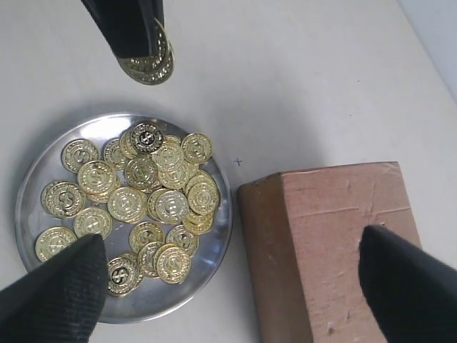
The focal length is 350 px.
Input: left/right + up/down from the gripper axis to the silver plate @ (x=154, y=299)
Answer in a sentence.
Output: To line the gripper up with the silver plate @ (x=154, y=299) in its own frame, it should move 69 millimeters to the left and 170 millimeters down.
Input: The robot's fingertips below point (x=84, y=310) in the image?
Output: No.
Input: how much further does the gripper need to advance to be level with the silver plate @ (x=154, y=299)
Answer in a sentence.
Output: The remaining forward travel before the fingers are even with the silver plate is 168 millimeters.
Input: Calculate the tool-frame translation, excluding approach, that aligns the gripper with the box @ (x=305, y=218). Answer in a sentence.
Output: The sideways and vertical offset from the gripper's axis to the box @ (x=305, y=218) is 67 millimeters to the right and 80 millimeters down.
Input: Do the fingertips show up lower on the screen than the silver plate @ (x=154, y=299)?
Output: No.
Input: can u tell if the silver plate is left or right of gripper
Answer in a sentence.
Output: From the hand's current position, the silver plate is to the left.
